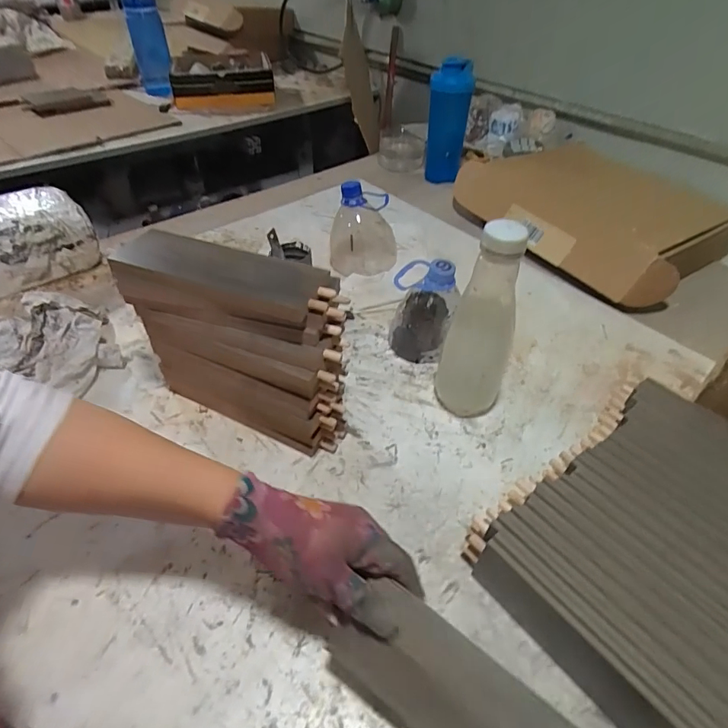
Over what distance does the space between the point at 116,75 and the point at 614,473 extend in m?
2.657

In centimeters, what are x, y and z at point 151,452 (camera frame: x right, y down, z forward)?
(-15.3, 6.4, 33.0)

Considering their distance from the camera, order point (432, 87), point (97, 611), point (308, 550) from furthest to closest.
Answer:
1. point (432, 87)
2. point (97, 611)
3. point (308, 550)

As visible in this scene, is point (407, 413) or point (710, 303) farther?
point (710, 303)

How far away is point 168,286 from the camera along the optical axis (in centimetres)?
43.9

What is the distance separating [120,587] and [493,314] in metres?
0.415

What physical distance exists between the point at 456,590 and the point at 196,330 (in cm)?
34.6

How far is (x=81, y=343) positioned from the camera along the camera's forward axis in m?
0.571

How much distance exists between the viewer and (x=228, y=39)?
7.474 feet

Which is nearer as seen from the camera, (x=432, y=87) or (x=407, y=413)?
(x=407, y=413)

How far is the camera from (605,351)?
62.8cm

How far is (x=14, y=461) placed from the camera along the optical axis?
29.6cm

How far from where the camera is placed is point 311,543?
12.01 inches

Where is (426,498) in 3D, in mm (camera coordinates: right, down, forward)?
(65, 138, 472)

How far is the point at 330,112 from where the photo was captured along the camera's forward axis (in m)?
1.665

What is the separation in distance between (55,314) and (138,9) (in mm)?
2037

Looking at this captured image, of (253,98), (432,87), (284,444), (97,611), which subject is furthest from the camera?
(253,98)

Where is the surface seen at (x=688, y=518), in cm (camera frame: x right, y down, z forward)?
(28.0, 13.3, 39.5)

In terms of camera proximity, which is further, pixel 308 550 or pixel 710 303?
pixel 710 303

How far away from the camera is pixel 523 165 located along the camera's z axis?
33.98 inches

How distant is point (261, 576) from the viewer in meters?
0.410

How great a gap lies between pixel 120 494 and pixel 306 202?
0.831 meters

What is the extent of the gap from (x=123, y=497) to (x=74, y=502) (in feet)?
0.111
